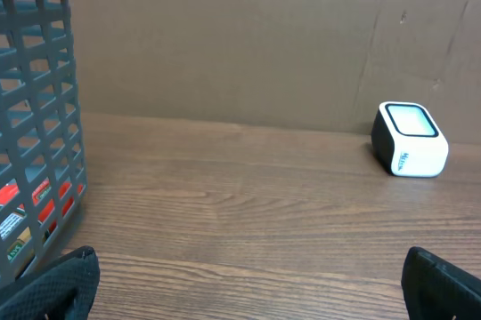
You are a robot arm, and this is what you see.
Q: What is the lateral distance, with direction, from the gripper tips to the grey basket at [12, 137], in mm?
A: Looks like 158 mm left.
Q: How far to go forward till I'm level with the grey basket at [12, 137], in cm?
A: About 11.0 cm, forward only.
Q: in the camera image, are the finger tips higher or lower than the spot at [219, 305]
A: In the camera image, the finger tips appear higher than the spot at [219, 305].
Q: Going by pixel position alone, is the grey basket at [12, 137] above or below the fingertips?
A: The grey basket at [12, 137] appears above the fingertips in the photo.
